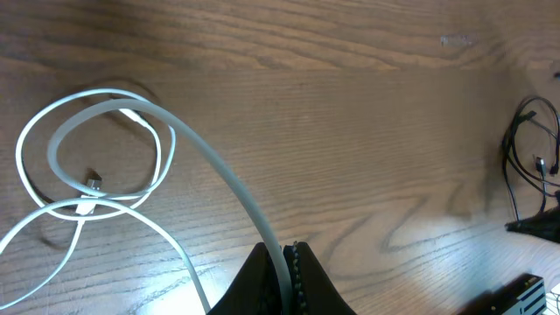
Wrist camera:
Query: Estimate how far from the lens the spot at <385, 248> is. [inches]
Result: The distance from the camera to the spot at <385, 248> is 14.3 inches.
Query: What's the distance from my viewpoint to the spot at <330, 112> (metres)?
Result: The z-distance from the camera to the spot at <330, 112> is 0.327 metres.
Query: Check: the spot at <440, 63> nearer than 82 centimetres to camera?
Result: Yes.
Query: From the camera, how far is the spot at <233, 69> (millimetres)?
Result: Along the camera's viewing axis, the spot at <233, 69> is 274 millimetres out.
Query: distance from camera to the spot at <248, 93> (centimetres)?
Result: The spot at <248, 93> sits 28.1 centimetres from the camera.
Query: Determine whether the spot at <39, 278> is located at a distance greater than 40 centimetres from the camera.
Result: No.
